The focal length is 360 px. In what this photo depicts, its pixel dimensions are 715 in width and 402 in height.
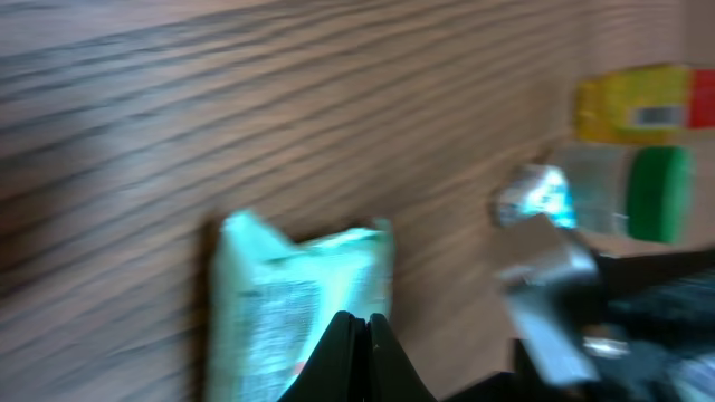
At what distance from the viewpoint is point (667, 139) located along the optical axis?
28.2 centimetres

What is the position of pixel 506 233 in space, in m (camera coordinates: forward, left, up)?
(0.120, -0.049, -0.011)

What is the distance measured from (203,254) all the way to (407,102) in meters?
0.12

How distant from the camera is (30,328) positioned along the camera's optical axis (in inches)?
3.70

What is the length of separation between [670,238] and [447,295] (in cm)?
14.9

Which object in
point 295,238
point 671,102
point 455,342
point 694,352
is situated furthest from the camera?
point 671,102

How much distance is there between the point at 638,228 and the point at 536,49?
14.2 cm

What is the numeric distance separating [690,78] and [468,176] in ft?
0.66

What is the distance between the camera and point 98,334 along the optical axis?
0.10 meters

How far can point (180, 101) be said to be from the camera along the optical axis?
0.367ft

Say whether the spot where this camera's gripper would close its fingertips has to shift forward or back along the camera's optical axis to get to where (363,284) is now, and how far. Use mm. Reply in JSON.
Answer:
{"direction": "forward", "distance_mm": 45}

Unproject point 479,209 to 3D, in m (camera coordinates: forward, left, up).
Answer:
(0.234, -0.078, -0.005)

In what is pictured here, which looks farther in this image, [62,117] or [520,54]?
[520,54]

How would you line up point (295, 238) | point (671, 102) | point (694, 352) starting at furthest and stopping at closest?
point (671, 102)
point (295, 238)
point (694, 352)

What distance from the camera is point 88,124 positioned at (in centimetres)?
9.7

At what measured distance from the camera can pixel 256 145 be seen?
130 millimetres

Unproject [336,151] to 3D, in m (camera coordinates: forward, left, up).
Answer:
(0.153, 0.009, 0.021)

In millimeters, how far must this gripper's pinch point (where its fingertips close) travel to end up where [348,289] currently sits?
38

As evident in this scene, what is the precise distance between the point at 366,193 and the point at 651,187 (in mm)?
188

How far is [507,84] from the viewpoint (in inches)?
9.52

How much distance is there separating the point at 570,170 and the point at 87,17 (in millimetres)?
279

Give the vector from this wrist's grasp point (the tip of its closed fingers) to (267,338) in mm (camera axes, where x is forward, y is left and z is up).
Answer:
(15, 27, -8)

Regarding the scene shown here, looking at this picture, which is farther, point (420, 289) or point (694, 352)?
point (420, 289)

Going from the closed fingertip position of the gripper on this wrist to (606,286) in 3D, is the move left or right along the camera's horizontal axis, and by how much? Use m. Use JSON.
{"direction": "right", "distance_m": 0.062}

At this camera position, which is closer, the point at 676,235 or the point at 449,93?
the point at 449,93

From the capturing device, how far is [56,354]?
0.321 feet

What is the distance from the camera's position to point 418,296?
20.1 centimetres
